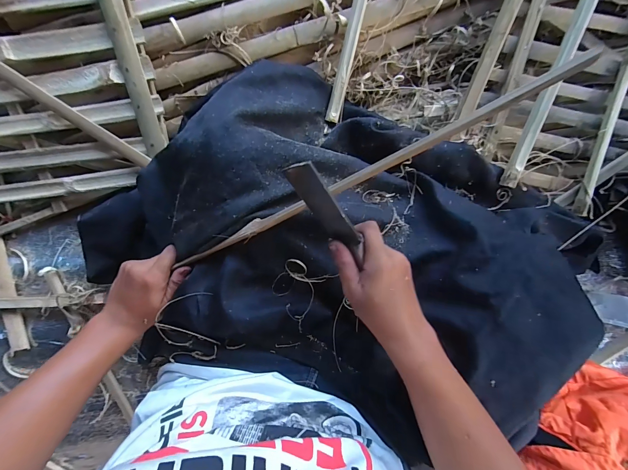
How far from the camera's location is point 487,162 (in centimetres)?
43.8

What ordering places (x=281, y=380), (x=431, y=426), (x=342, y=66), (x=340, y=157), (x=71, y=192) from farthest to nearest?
(x=71, y=192) > (x=342, y=66) > (x=340, y=157) > (x=281, y=380) > (x=431, y=426)

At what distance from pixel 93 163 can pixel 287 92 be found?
36.0cm

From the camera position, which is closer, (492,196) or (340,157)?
(340,157)

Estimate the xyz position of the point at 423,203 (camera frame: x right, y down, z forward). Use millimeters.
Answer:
(162, -47, 431)

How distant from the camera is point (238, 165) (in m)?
0.319

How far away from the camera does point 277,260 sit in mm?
358

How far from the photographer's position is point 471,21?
444 mm

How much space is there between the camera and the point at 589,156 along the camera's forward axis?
46.6cm

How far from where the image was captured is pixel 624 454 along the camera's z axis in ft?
1.385

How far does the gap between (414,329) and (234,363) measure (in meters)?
0.223

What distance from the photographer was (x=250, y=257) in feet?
1.116

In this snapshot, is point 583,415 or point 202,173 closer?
point 202,173

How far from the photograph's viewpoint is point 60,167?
0.493 meters

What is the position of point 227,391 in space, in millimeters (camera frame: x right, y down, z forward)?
(-94, 171, 318)

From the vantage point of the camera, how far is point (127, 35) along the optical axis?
0.417 meters

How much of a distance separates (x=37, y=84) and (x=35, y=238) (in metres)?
0.273

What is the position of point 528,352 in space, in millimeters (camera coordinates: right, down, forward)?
(251, 138, 341)

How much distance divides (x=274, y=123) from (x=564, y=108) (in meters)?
0.455

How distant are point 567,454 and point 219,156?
628 millimetres

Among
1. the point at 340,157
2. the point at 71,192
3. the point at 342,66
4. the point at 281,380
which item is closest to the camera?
the point at 281,380

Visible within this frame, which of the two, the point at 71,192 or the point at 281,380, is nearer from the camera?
the point at 281,380

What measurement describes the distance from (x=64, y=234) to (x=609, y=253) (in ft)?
3.318
